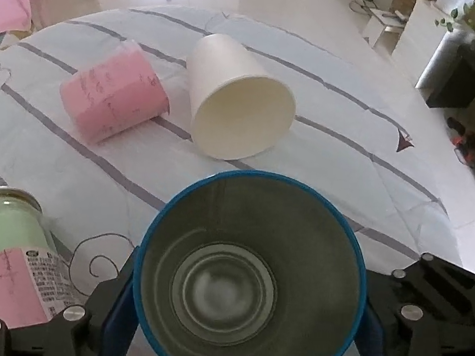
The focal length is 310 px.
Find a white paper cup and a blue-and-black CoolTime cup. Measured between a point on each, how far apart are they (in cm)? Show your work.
White paper cup: pixel (243, 108), depth ≈ 19.7 cm
Blue-and-black CoolTime cup: pixel (251, 275), depth ≈ 11.8 cm
Offset across the image ≈ 8.2 cm
Depth offset = 19.7 - 11.8 = 7.9 cm
Straight-line distance = sqrt(offset across the image^2 + depth offset^2) = sqrt(8.2^2 + 7.9^2) = 11.4 cm
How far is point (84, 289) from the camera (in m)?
0.16
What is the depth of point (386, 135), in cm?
25.8
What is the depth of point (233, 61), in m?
0.20
